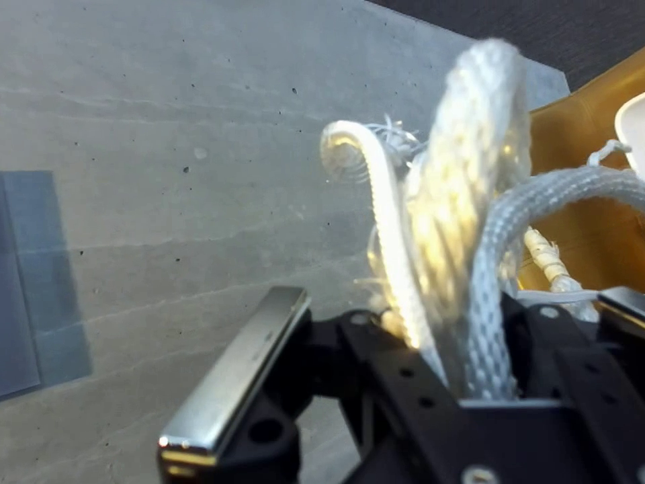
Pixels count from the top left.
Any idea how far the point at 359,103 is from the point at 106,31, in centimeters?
33.1 cm
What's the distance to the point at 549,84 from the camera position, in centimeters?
116.5 cm
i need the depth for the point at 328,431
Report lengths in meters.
0.516 m
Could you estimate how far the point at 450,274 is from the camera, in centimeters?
13.1 cm
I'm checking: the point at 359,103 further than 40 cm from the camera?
yes
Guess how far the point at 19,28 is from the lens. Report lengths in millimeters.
438 mm
